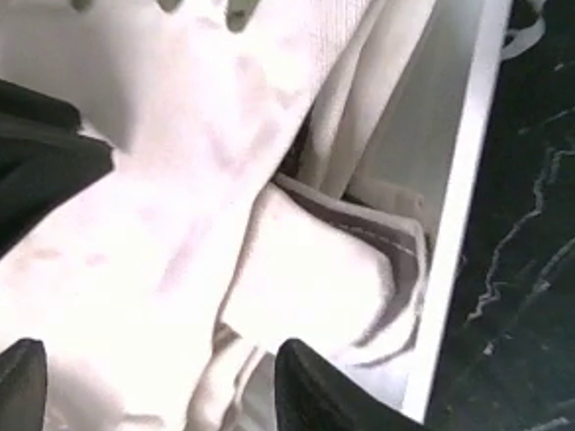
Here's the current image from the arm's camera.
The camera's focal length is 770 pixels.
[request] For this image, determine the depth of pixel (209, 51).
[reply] Approximately 244 millimeters.
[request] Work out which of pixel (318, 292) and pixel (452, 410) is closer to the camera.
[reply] Pixel (318, 292).
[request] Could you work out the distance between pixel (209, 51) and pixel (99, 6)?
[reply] Approximately 48 millimeters.
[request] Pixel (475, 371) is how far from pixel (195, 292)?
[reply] Approximately 110 millimeters.
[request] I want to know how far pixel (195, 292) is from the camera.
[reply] Approximately 253 millimeters.
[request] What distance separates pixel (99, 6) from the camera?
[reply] Approximately 262 millimeters.
